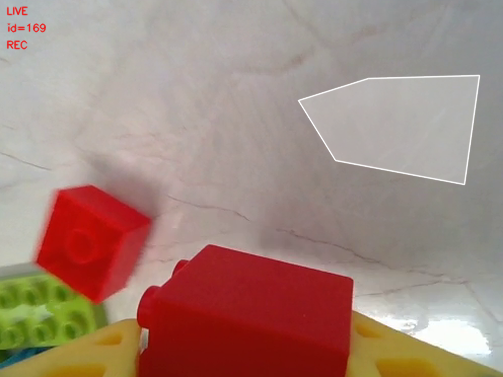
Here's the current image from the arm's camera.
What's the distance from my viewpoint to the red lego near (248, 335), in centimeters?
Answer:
Approximately 6.6 cm.
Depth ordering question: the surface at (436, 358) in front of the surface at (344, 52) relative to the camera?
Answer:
Yes.
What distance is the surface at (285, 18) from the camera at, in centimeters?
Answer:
Approximately 13.3 cm.
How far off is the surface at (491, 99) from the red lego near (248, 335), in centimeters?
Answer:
Approximately 10.3 cm.
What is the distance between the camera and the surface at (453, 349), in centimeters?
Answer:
Approximately 13.2 cm.
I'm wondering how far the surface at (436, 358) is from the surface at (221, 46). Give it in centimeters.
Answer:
Approximately 11.4 cm.
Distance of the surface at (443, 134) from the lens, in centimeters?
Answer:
Approximately 12.5 cm.
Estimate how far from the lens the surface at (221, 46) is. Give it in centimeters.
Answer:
Approximately 14.0 cm.
